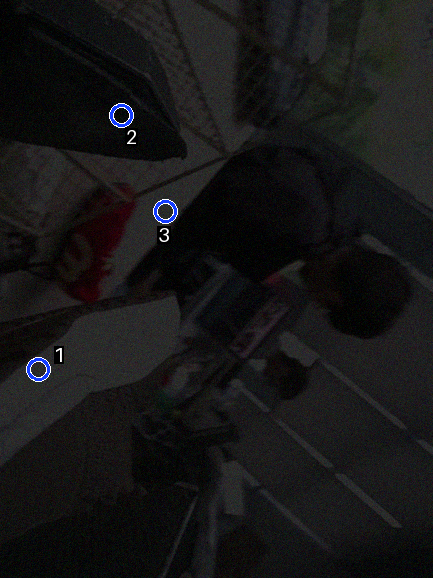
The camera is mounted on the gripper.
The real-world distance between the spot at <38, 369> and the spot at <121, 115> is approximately 3.9 cm.
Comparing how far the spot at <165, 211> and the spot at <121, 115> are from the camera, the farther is the spot at <165, 211>.
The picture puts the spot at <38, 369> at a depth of 7.0 cm.
